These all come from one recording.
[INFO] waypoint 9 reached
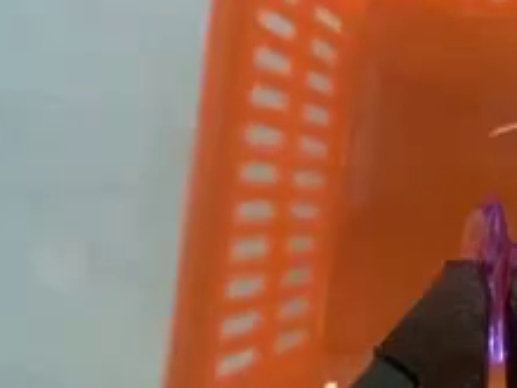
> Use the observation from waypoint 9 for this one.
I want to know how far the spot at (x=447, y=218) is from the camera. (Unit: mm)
173 mm
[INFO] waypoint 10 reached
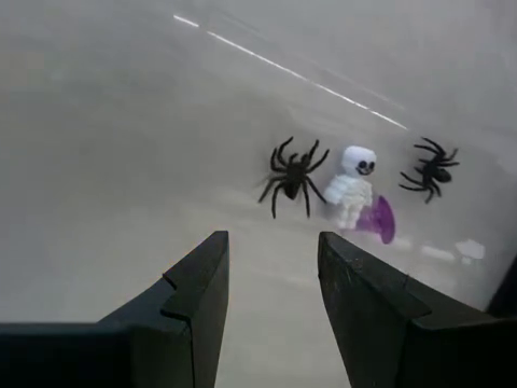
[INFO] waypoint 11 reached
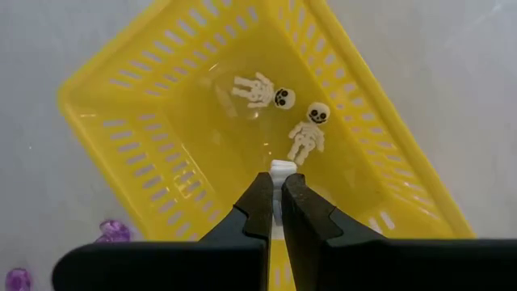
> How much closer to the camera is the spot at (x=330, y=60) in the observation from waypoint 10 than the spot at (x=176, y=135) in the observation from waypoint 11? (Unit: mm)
25 mm
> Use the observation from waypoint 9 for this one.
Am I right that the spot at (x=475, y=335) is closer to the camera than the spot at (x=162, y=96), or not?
yes
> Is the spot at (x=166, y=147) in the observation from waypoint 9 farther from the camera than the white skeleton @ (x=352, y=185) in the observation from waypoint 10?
yes
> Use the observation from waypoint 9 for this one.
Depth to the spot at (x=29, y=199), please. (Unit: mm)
203 mm
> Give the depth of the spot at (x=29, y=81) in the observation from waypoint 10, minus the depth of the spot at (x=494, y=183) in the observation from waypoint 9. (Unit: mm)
-67 mm
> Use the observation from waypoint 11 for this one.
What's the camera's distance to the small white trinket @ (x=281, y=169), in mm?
106 mm
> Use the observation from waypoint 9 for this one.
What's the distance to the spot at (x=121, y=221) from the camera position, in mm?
196 mm
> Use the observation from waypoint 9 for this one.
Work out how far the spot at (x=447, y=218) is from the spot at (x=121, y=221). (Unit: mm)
78 mm
